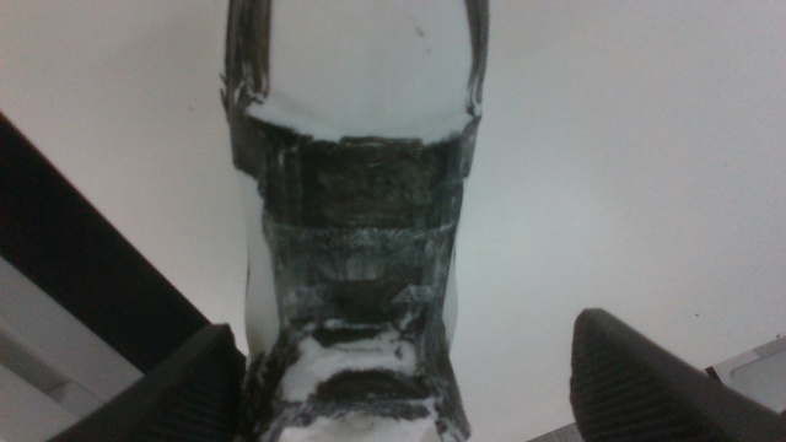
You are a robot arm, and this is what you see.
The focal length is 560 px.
The off-center distance of the shoe at x=350, y=210 from the gripper centerline is 1 cm to the left.
In this camera frame, the fingers aim at the shoe at x=350, y=210 once they move up.
